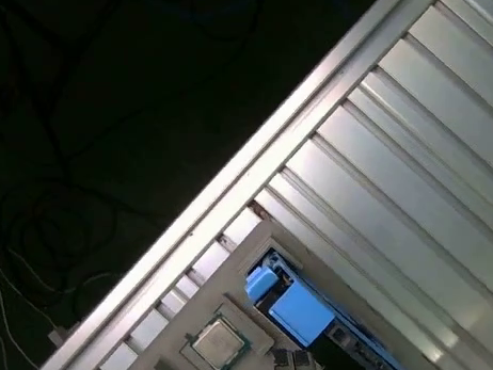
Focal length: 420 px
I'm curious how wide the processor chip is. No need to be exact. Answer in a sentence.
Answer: To fit around the processor chip, the fingers should spread 3 cm.
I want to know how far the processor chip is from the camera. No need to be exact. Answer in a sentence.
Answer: The distance between the lens and the processor chip is 34 cm.
